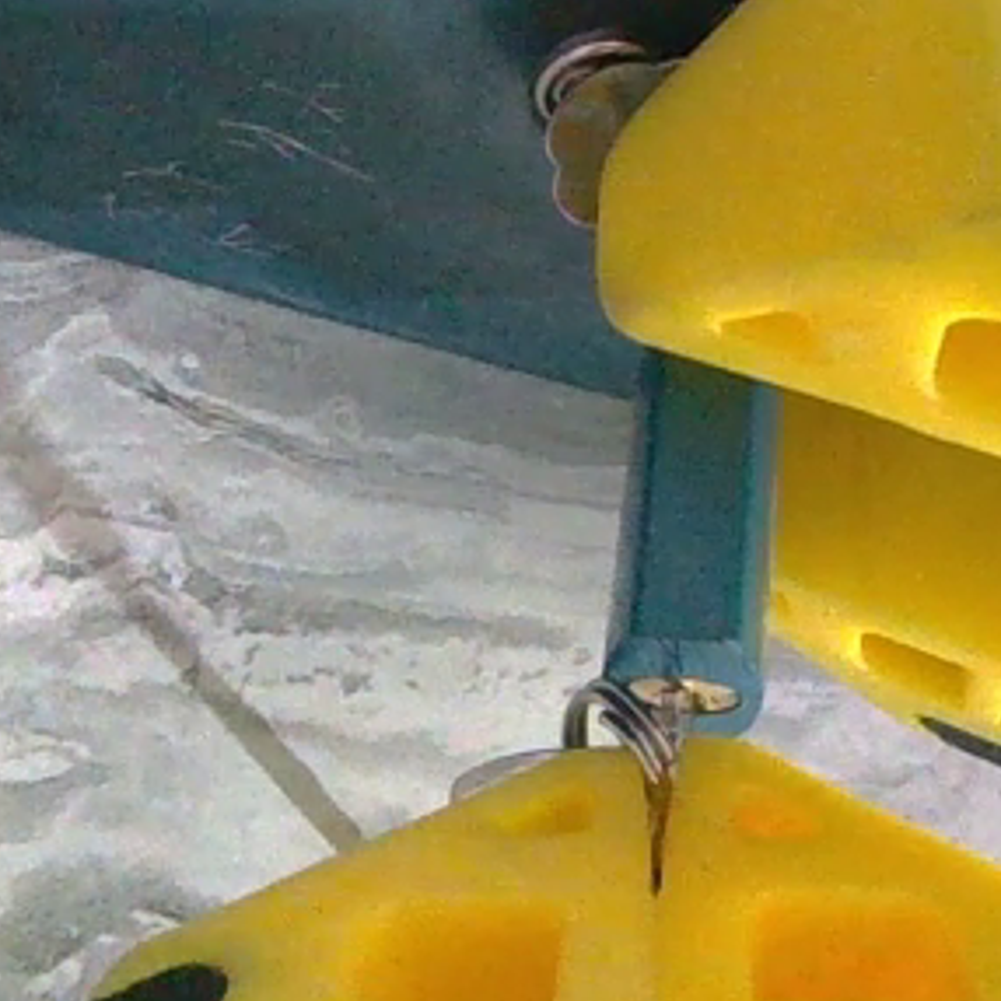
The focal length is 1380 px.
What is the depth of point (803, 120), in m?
0.07
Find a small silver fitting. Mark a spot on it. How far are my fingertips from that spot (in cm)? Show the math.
Where the fingertips would meet: pixel (636, 820), depth ≈ 9.3 cm
Small silver fitting: pixel (589, 103), depth ≈ 10.0 cm
Forward = object depth − fingertip depth = 10.0 − 9.3 = 0.7 cm
Right of the fingertips ≈ -0.3 cm
Down from the fingertips ≈ -5.0 cm
Distance = √(forward² + right² + down²) = √(0.7² + (-0.3)² + (-5.0)²) = 5.1 cm
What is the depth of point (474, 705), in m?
0.13
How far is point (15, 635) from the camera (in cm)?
10.1
